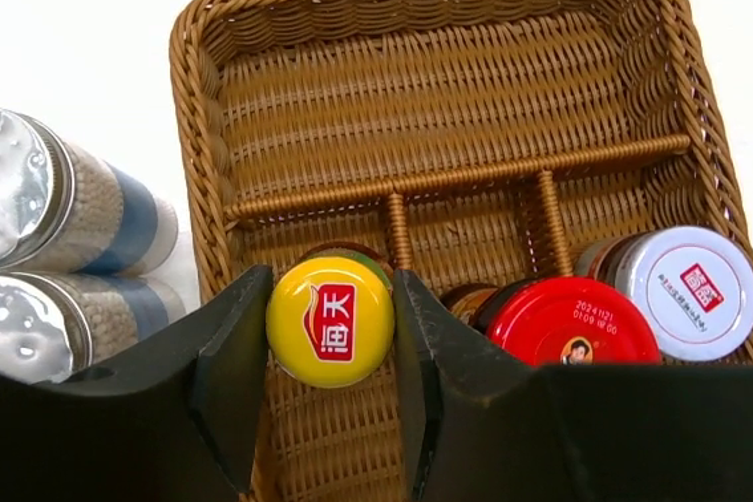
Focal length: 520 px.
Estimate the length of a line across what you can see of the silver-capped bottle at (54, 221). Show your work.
Real size ≈ 5.2 cm
Edges: (53, 271), (58, 137)
Size in the image = √((58 - 53)² + (271 - 137)²) = 134 px
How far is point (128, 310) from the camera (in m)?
0.230
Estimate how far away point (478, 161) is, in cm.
33.4
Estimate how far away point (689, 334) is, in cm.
23.0
